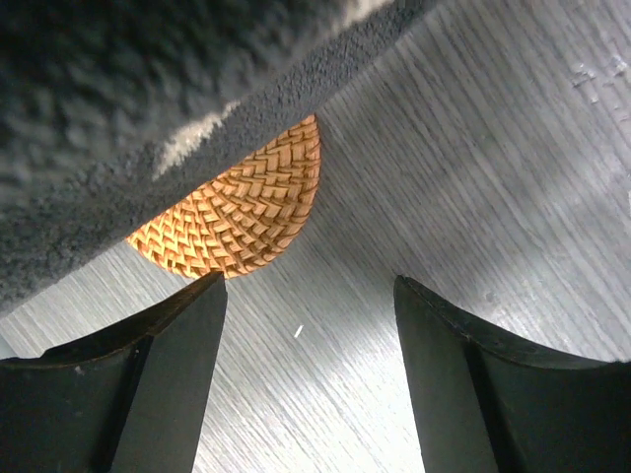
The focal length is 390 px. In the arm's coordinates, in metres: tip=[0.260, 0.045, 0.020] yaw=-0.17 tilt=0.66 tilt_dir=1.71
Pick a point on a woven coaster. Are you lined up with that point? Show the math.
Woven coaster: pixel (240, 221)
Where the gripper would land if lowered vertically: (316, 271)
Offset right in the image ≈ -0.032 m
Offset up in the image ≈ 0.021 m
Image right, in the arm's axes = (cos(yaw), sin(yaw)) = (cos(-0.17), sin(-0.17)) = (0.986, -0.169)
Image up, in the arm's axes = (-sin(yaw), cos(yaw)) = (0.169, 0.986)
Move = offset right × image right + offset up × image up = -0.032 × (0.986, -0.169) + 0.021 × (0.169, 0.986) = (-0.028, 0.026) m
New position = tip + move = (0.260, 0.045) + (-0.028, 0.026) = (0.232, 0.071) m
Distance to move = √((-0.028)² + 0.026²) = 0.038 m
Lined up (within 0.02 m)? 0.038 ≥ 0.02, so no
